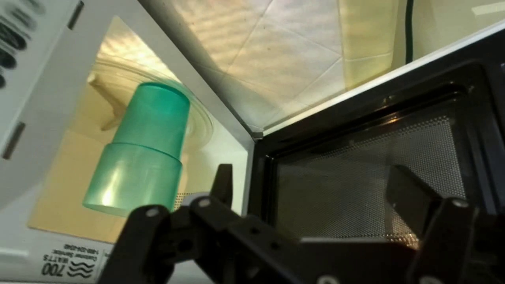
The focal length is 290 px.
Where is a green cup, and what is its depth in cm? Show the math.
Pixel: (136, 161)
Opposite edges: (124, 216), (161, 84)
Size in the image = √((161 - 124)² + (216 - 84)²) = 137 px
Actual size ≈ 14.5 cm
Depth = focal length × actual size / size in the image = 290 × 14.5 / 137 = 30.7 cm
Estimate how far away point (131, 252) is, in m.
0.09
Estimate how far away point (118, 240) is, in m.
0.09
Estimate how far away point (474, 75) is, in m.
0.28
